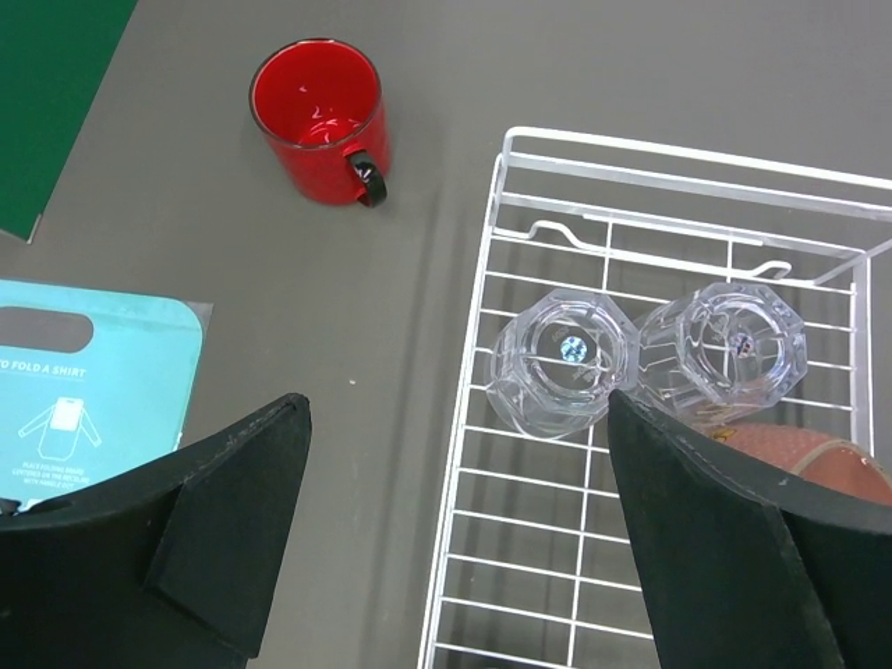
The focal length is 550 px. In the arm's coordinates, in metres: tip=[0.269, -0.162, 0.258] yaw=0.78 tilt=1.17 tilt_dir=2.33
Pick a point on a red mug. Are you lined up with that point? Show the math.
Red mug: at (317, 124)
Spot straight below the gripper: (448, 461)
Gap right in the picture ≈ -0.107 m
Gap up in the picture ≈ 0.265 m
Picture right, in the arm's axes = (cos(yaw), sin(yaw)) = (cos(0.78), sin(0.78)) = (0.711, 0.703)
Picture up, in the arm's axes = (-sin(yaw), cos(yaw)) = (-0.703, 0.711)
Move = gap right × picture right + gap up × picture up = -0.107 × (0.711, 0.703) + 0.265 × (-0.703, 0.711) = (-0.262, 0.113) m
Goal = tip + move = (0.269, -0.162) + (-0.262, 0.113) = (0.007, -0.049) m
Distance to move = √((-0.262)² + 0.113²) = 0.285 m
Lined up (within 0.02 m)? 0.285 ≥ 0.02, so no
